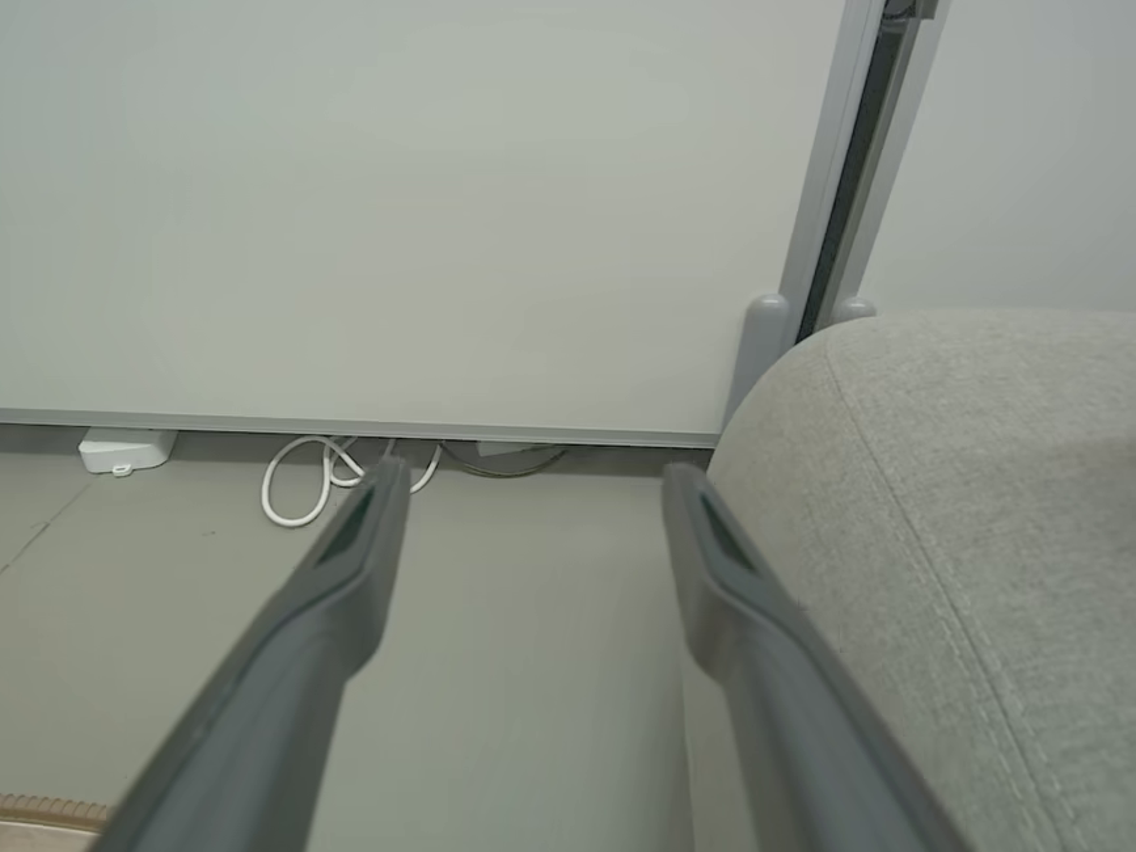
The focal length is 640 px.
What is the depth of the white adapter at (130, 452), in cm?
71.8
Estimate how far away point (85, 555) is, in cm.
65.8
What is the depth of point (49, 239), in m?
0.607
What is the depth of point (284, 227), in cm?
59.1
